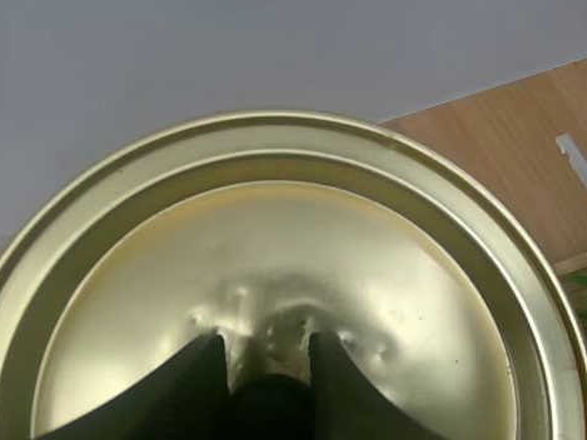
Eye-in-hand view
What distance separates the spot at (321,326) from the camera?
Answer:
140 mm
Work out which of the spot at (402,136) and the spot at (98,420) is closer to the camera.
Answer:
The spot at (98,420)
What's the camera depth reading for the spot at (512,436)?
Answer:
132 mm
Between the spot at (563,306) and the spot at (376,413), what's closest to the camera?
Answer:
The spot at (376,413)
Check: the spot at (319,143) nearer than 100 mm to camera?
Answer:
No
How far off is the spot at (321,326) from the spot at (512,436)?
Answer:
63 mm
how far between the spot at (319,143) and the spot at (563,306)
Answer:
81 mm
